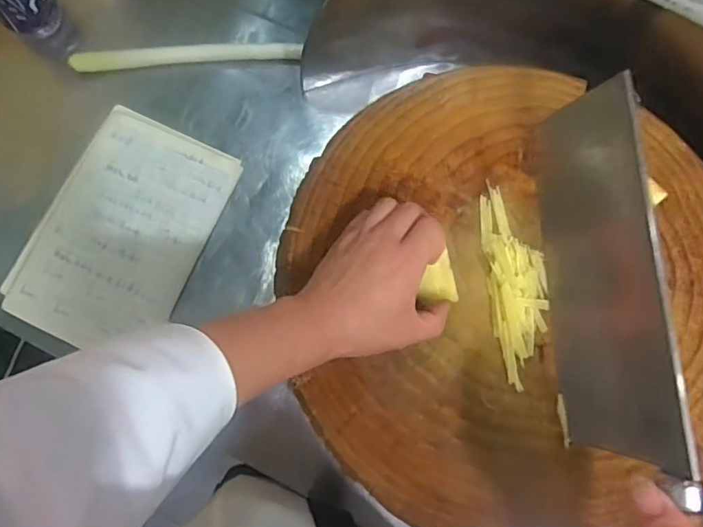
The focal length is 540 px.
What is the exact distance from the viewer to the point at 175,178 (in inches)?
22.98

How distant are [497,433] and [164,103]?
1.638ft

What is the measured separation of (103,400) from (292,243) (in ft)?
0.72

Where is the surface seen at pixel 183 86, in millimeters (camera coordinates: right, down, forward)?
(-205, -217, 621)

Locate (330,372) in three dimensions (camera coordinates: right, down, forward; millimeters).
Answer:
(-18, 87, 456)

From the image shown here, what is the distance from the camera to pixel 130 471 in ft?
1.00

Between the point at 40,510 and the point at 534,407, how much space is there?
356 millimetres

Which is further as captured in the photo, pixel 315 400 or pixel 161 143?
pixel 161 143

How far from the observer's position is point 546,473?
1.486ft

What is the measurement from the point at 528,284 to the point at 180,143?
1.307 ft

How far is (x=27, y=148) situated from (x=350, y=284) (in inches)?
16.66

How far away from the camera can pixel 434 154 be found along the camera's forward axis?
48.9cm

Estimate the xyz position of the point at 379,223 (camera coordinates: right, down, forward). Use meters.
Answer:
(0.022, -0.034, 0.428)

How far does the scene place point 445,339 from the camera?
18.30 inches

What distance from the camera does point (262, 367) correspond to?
38.4 centimetres

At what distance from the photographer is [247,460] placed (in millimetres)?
690

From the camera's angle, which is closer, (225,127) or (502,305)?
(502,305)

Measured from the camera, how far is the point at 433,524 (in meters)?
0.45

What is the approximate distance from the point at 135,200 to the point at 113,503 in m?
0.36

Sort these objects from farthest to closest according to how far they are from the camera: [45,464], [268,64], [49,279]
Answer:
1. [268,64]
2. [49,279]
3. [45,464]

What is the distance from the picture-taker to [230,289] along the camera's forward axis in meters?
0.59

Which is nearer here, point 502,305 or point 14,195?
point 502,305

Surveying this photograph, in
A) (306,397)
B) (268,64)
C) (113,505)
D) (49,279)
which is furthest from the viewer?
(268,64)
